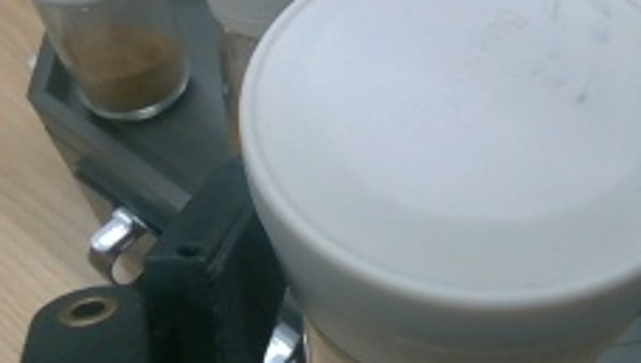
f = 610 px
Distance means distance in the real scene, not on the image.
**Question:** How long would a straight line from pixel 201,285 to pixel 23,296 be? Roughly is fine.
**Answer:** 0.38 meters

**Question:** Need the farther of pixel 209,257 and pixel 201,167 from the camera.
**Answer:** pixel 201,167

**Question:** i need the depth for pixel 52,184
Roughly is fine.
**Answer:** 0.46 meters

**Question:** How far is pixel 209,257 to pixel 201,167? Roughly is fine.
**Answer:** 0.24 meters

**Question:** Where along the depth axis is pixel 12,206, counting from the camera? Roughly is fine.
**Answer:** 0.45 meters

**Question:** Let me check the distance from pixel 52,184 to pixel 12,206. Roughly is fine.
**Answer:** 0.03 meters

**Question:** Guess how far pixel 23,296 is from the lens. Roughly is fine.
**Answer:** 0.40 meters

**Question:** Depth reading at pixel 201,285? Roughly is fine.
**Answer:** 0.07 meters

